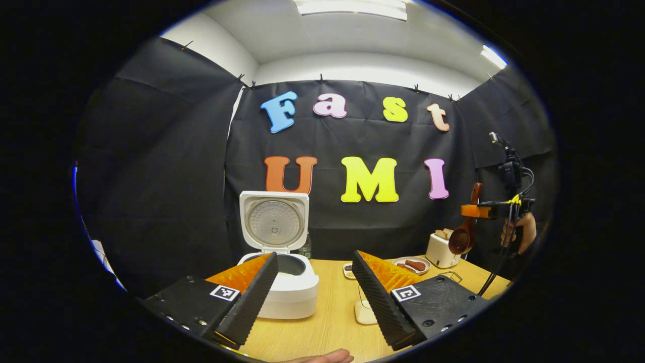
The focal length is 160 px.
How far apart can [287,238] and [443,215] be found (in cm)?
90.2

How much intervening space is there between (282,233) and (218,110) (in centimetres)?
89.1

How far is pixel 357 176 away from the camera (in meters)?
0.886

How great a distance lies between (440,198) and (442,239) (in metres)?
0.352

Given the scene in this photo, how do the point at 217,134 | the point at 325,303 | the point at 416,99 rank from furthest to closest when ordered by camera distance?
1. the point at 416,99
2. the point at 217,134
3. the point at 325,303

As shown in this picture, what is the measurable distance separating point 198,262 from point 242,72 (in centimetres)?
154.8

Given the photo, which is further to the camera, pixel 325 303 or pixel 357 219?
pixel 357 219

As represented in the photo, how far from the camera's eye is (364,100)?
0.907 metres

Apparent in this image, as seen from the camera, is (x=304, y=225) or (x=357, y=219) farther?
(x=357, y=219)

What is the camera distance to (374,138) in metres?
0.888

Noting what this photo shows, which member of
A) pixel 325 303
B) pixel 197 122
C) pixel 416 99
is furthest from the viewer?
pixel 416 99

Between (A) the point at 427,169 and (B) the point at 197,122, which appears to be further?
(A) the point at 427,169

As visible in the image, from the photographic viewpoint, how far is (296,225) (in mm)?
519

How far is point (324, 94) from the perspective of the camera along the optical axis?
3.059ft

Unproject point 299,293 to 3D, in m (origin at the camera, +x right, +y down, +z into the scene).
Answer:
(-0.047, 0.259, 0.260)

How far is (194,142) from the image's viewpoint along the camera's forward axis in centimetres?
61.3

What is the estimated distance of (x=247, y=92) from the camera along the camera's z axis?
919mm

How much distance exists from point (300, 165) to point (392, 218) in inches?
24.65

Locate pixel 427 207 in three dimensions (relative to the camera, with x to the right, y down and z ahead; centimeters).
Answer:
(62.1, 16.0, 79.5)

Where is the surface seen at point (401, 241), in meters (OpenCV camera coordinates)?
(0.461, 0.378, 0.805)

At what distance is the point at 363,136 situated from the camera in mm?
895

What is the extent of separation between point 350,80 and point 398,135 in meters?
0.603

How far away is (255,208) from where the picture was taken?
47.7 cm
